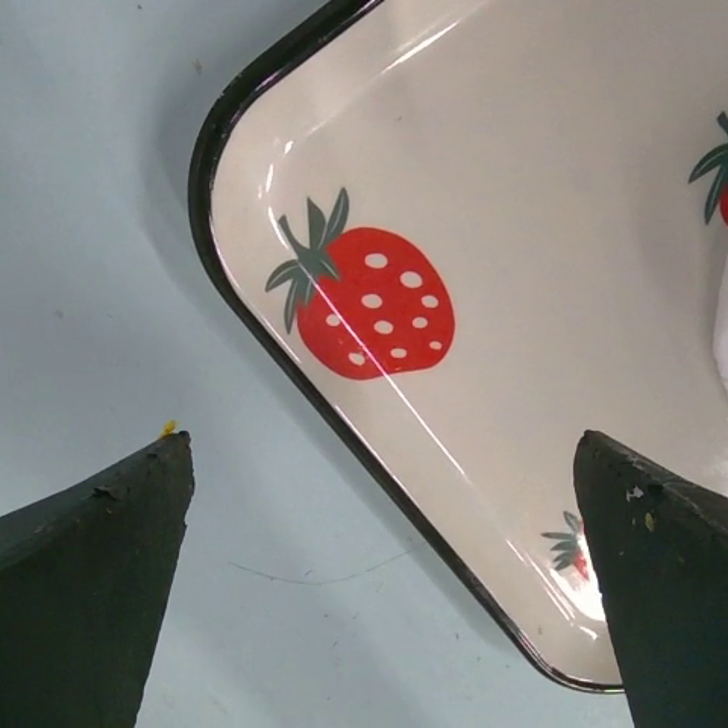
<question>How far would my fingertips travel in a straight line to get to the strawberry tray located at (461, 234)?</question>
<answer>7.7 centimeters</answer>
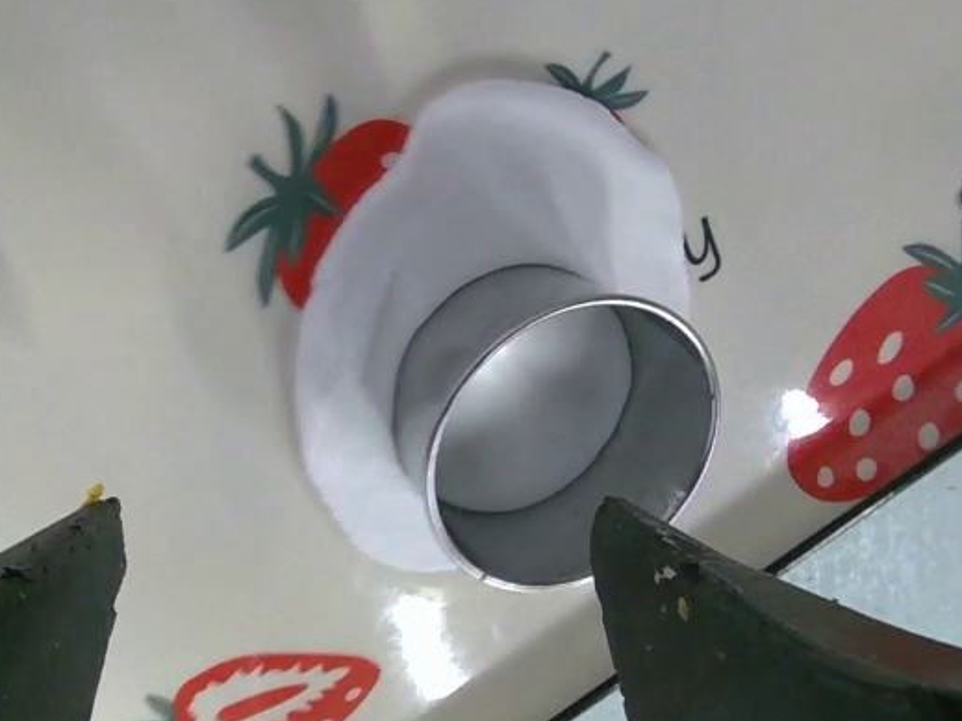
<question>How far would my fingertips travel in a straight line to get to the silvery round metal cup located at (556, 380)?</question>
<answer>7.6 centimeters</answer>
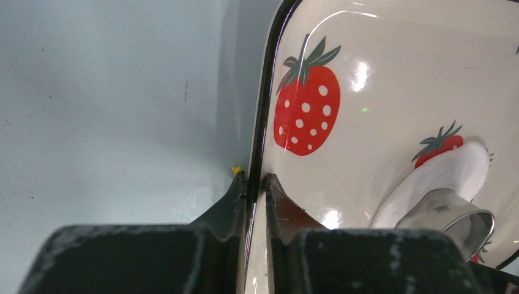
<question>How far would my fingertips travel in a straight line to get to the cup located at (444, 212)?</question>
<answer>14.3 centimeters</answer>
